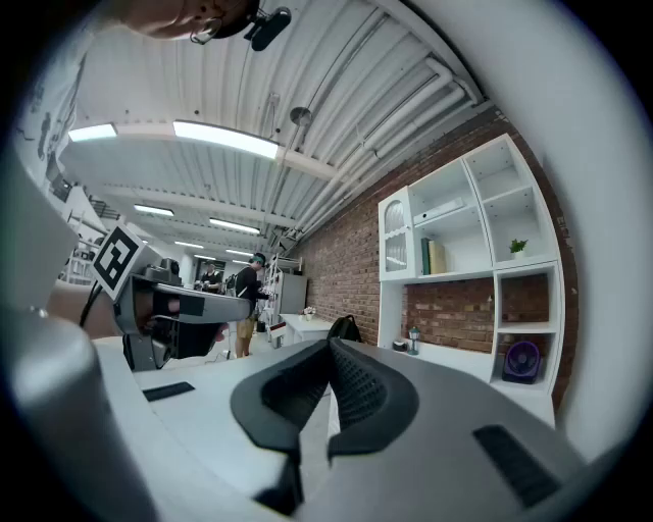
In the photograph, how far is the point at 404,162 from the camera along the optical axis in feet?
4.719

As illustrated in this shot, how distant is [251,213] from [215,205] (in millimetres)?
884

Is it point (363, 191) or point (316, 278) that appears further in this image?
point (316, 278)

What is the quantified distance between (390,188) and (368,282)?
3.657 feet

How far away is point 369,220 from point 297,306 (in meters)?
2.257

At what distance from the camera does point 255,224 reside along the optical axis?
403.9 cm

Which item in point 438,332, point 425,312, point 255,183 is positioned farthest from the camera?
point 255,183

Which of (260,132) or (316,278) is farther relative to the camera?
(316,278)

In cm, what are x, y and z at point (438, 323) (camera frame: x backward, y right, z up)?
(-94.0, 79.5, -44.6)

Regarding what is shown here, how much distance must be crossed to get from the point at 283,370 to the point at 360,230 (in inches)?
79.36

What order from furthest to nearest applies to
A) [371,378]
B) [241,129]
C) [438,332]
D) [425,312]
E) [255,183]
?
[255,183] > [241,129] > [425,312] > [438,332] > [371,378]

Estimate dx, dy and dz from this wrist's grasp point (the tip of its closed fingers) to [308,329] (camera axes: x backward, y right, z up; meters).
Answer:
(-1.753, -0.243, -0.806)

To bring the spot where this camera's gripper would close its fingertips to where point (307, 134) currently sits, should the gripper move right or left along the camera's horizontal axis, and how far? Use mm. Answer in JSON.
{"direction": "left", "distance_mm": 252}

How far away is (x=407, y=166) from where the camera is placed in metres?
1.397

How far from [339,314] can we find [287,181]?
2.353m

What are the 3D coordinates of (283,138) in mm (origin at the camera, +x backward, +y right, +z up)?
(-1654, -588, 1617)

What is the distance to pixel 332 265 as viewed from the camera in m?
2.523

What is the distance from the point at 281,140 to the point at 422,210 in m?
1.920

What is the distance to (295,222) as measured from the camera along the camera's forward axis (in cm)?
385.1

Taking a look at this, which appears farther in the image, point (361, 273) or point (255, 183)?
point (255, 183)

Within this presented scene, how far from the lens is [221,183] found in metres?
2.456

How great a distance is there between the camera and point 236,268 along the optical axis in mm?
4762

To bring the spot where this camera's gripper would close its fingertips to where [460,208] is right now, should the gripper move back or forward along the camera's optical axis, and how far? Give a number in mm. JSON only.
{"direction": "forward", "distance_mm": 543}

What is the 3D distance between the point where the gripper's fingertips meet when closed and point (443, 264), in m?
1.085

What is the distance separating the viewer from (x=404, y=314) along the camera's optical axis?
1.216 metres

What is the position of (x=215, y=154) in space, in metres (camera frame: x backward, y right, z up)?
(-1.778, -1.728, 1.659)

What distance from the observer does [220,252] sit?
4.612m
